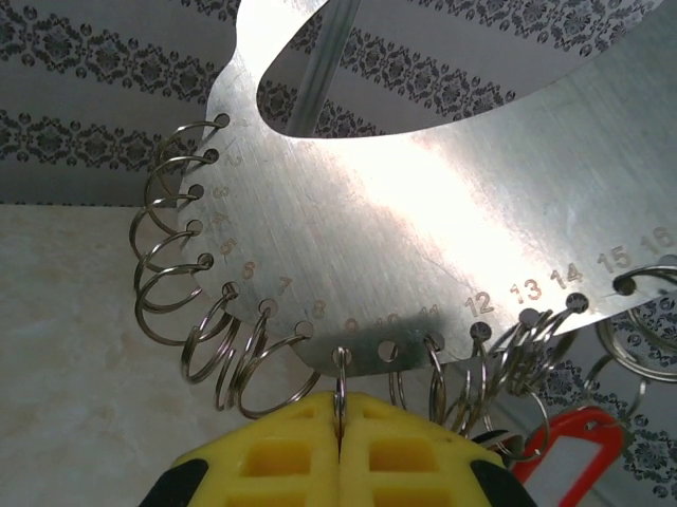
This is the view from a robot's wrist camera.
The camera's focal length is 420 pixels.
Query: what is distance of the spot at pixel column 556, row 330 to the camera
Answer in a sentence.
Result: From where the picture was taken, the spot at pixel column 556, row 330 is about 0.082 meters away.
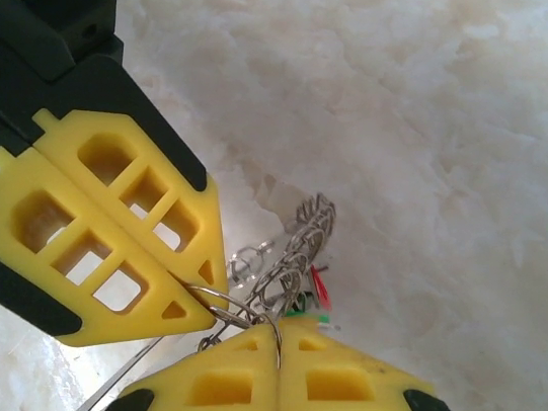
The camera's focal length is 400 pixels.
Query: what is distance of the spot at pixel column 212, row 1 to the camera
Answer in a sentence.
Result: From where the picture was taken, the spot at pixel column 212, row 1 is about 0.341 meters away.
